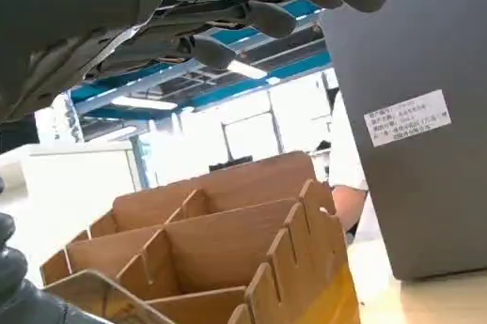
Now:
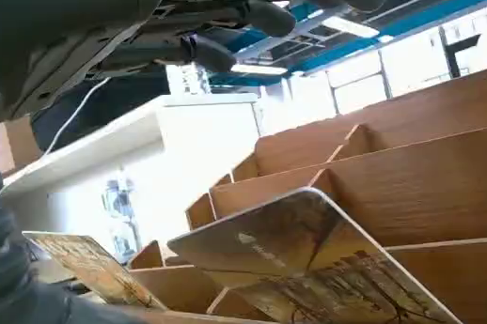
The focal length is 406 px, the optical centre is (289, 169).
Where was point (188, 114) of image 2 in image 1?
[55, 163]
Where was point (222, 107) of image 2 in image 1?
[92, 156]
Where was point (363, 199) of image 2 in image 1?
[192, 254]
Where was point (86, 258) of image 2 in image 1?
out of view
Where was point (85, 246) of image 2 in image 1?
out of view
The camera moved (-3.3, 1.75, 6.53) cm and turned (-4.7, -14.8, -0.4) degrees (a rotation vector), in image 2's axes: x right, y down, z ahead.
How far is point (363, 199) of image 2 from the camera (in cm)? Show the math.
Same point in image 1: (192, 254)
Lens distortion: small
Corrected for the turn = (192, 254) rotated by (4.7, 14.8, 0.4) degrees = (299, 217)
Parallax in x = 299 - 363 = -64 px
Pixels from centre = 299 - 289 = 10 px
Depth = (focal length · move right - pixels from centre · move ahead) / parallax = (406 · (-3.3) - 10 · 6.53) / (-64) = (-1339.8 - 65.3) / (-64) = -1405.1 / (-64) = 22.0 cm
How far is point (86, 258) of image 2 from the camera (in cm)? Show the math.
Same point in image 1: out of view, so can't triangulate
Estimated depth ≈ 16.6 cm
